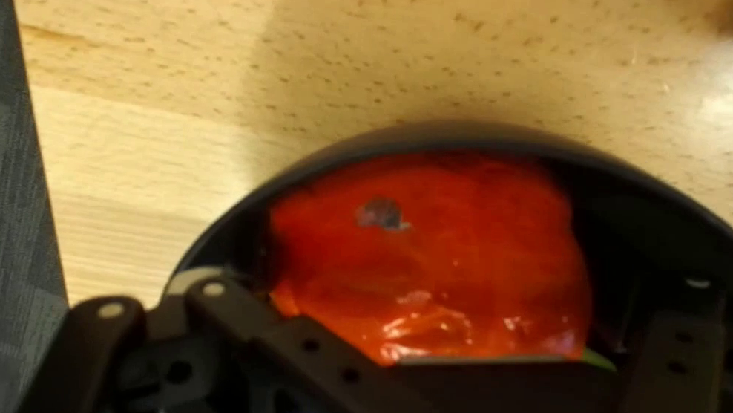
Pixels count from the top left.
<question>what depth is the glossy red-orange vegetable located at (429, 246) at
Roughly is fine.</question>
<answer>Measured from the camera, the glossy red-orange vegetable located at (429, 246) is 13 centimetres away.</answer>
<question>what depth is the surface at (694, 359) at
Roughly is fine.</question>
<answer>Measured from the camera, the surface at (694, 359) is 9 centimetres away.</answer>
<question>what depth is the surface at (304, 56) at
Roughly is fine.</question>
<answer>Measured from the camera, the surface at (304, 56) is 16 centimetres away.</answer>
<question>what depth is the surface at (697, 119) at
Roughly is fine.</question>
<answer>Measured from the camera, the surface at (697, 119) is 17 centimetres away.</answer>
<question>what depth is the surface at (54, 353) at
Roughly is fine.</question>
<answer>Measured from the camera, the surface at (54, 353) is 9 centimetres away.</answer>
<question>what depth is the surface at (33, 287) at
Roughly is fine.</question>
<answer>Measured from the camera, the surface at (33, 287) is 147 centimetres away.</answer>
